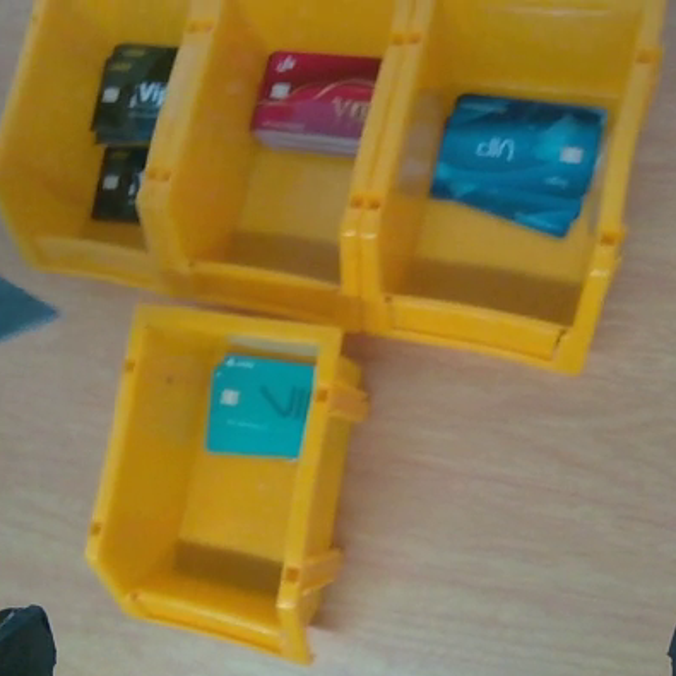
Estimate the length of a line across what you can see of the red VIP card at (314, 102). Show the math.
True size: about 5.7 cm
Opposite edges: (309, 149), (320, 55)
Size in pixels = sqrt((320 - 309)^2 + (149 - 55)^2) = 95 px
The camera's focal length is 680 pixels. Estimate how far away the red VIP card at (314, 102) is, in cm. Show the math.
Depth = focal length * true size / size in pixels = 680 * 5.7 / 95 = 40.8 cm
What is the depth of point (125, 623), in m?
0.430
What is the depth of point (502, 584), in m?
0.371
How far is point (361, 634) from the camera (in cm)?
38.9
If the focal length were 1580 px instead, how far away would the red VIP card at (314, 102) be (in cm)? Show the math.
Depth = focal length * true size / size in pixels = 1580 * 5.7 / 95 = 94.8 cm
